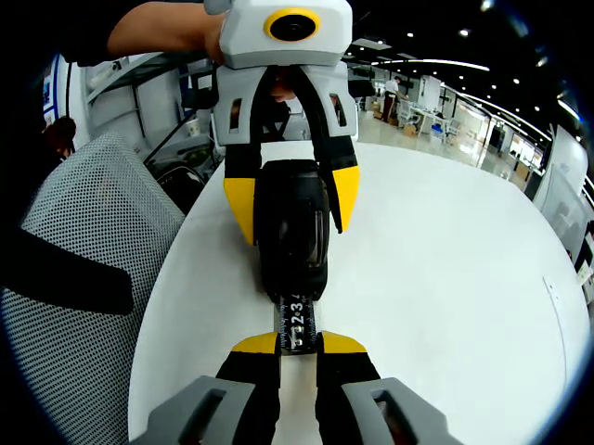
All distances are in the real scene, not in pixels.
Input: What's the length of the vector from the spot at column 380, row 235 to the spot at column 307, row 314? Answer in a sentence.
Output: The real-world distance between the spot at column 380, row 235 and the spot at column 307, row 314 is approximately 4.7 inches.
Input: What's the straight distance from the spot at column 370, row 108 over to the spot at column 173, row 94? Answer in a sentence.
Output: The segment joining the spot at column 370, row 108 and the spot at column 173, row 94 has a length of 168.5 inches.
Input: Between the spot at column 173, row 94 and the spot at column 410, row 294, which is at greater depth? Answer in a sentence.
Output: Of the spot at column 173, row 94 and the spot at column 410, row 294, the one farther from the camera is the spot at column 173, row 94.
